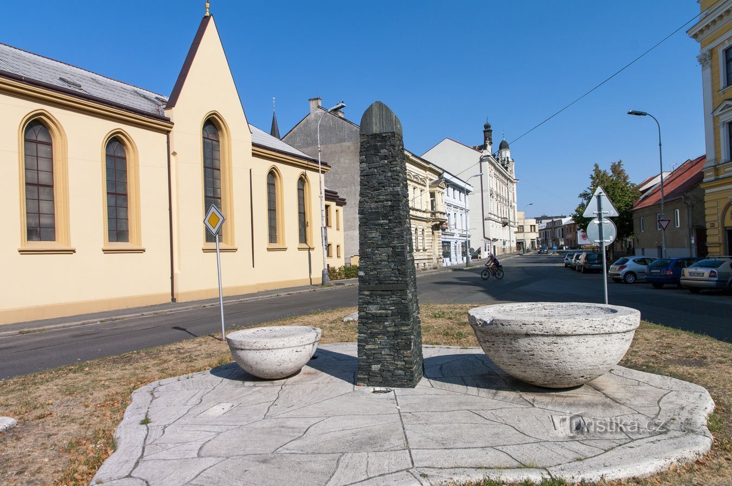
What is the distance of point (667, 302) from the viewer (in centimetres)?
1553

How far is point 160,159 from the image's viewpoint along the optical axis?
831 inches

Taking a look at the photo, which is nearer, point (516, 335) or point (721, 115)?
point (516, 335)

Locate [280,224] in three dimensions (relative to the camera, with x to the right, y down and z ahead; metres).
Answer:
(-5.08, -1.09, 29.05)

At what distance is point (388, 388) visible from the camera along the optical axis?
5.62 m

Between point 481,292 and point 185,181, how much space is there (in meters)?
13.9

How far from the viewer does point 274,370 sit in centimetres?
614

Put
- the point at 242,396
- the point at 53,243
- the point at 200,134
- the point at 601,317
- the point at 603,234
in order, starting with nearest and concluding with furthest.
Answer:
the point at 601,317 → the point at 242,396 → the point at 603,234 → the point at 53,243 → the point at 200,134

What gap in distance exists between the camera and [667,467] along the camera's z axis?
3.50 m

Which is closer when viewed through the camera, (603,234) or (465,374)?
(465,374)

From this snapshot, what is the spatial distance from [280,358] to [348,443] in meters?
2.17

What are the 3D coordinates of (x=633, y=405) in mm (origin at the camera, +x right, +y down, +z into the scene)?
(2570, 1565, 4730)

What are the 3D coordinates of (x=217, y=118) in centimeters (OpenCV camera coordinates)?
(-725, -608, 2395)

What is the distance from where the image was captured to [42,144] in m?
17.2

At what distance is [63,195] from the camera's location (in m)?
17.5

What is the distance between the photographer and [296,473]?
11.8 feet

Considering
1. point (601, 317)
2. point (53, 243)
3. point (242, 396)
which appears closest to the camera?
point (601, 317)

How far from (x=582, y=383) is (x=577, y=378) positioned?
8.2 inches

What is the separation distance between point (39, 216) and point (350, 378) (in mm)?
15709

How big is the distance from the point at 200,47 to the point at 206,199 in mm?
7204

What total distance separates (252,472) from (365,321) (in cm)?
240

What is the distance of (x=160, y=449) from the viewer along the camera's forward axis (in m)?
4.27

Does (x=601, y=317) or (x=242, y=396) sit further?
(x=242, y=396)
